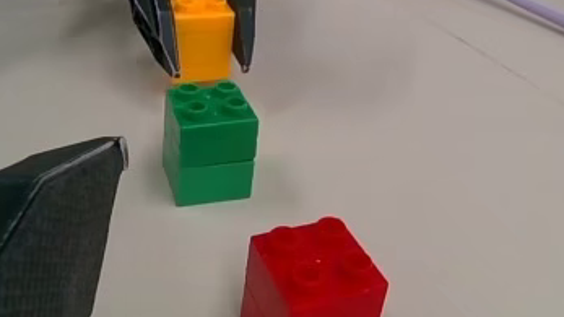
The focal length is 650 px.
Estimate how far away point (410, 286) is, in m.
0.231
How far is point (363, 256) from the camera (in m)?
0.186
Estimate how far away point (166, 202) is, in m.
0.254
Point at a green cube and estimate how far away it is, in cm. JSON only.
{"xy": [208, 119], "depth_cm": 24.3}
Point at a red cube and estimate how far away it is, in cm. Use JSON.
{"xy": [316, 290], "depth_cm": 17.6}
